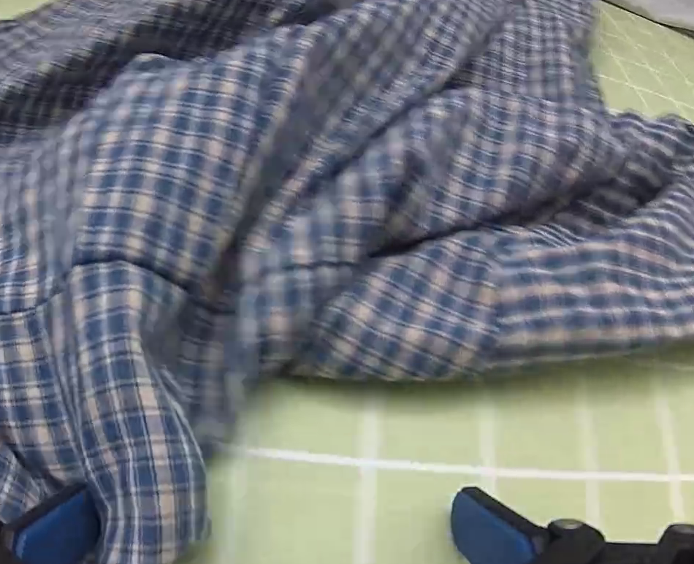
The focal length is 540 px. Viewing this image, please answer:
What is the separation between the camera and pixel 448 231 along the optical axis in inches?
7.33

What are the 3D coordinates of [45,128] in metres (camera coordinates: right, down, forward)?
(-0.136, -0.075, 0.219)

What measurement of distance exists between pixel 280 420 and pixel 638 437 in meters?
0.12

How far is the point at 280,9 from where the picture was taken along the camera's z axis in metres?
0.26

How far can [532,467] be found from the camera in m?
0.15

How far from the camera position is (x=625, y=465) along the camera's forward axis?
15.3 cm

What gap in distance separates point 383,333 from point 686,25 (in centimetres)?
52.5

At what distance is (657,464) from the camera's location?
0.15 meters

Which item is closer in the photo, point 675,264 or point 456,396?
point 456,396

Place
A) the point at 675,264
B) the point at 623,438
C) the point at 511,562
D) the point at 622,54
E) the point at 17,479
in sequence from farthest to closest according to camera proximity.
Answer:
the point at 622,54, the point at 675,264, the point at 623,438, the point at 17,479, the point at 511,562

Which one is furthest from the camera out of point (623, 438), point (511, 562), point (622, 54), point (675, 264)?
point (622, 54)

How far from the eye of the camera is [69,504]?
10.0 cm

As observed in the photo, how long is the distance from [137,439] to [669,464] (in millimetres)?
165

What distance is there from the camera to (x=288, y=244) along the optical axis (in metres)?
0.16

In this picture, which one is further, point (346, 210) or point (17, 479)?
point (346, 210)

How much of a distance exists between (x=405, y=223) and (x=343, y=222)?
2.5 cm

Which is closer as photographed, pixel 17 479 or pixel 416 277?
pixel 17 479

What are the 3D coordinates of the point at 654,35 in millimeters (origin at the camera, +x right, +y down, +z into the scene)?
(285, -234, 409)

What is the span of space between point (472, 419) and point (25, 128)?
22.4 centimetres

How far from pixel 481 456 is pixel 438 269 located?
0.193 feet

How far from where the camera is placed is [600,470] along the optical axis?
0.15 metres

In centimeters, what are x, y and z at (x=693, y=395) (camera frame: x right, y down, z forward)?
(13.2, 3.7, 17.3)

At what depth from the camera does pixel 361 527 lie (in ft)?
0.44
